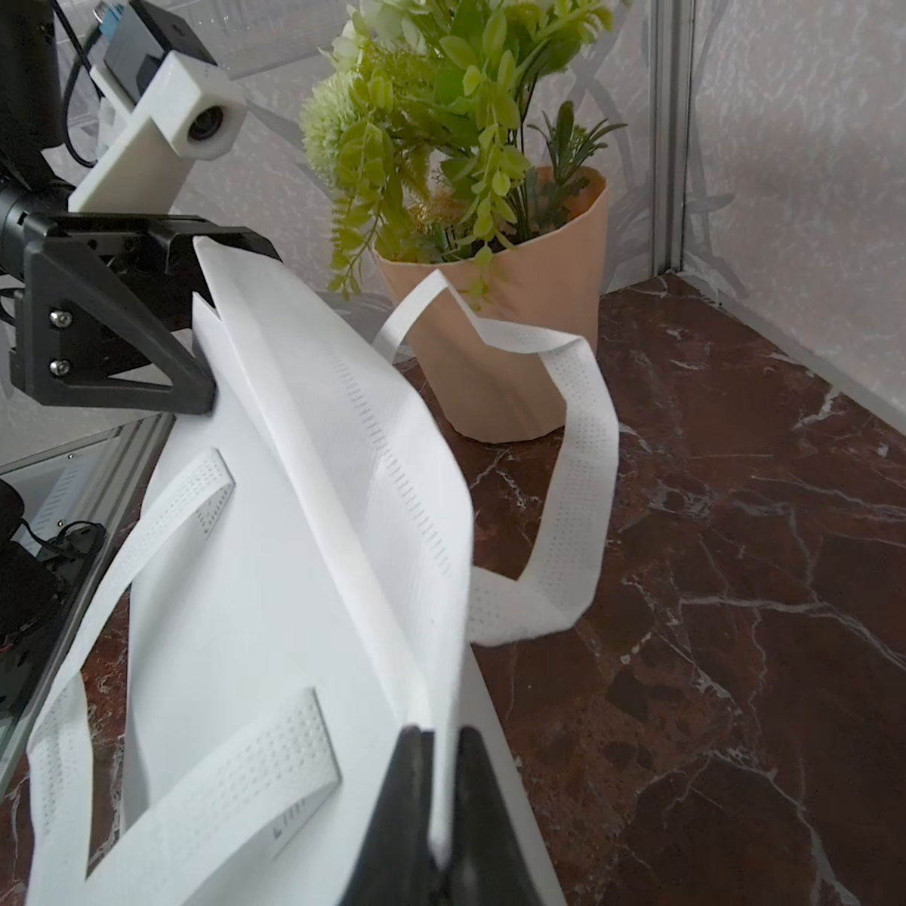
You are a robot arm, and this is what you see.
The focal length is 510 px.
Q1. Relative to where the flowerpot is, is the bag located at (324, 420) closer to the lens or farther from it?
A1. closer

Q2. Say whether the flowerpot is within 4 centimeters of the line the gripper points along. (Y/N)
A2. N

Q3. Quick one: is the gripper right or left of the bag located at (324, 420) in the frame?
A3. right

